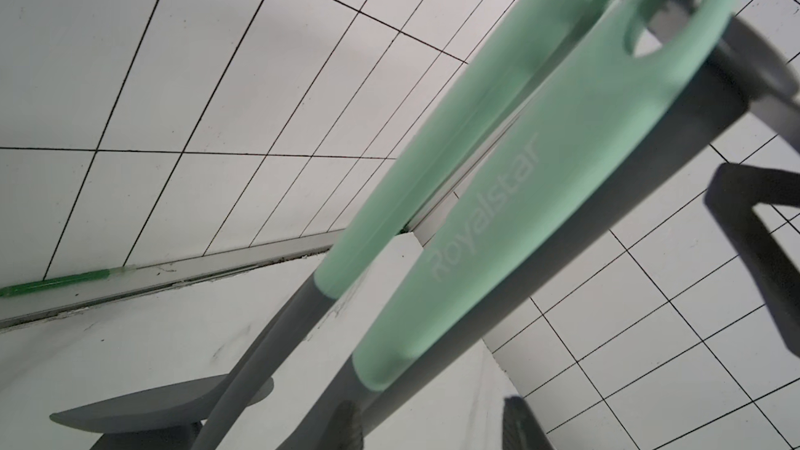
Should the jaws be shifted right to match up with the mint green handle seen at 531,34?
yep
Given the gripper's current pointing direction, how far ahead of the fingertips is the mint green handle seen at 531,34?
2.6 centimetres along the approach axis.
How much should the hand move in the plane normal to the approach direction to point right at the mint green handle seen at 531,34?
Move the gripper 2.1 centimetres right and 7.5 centimetres up.
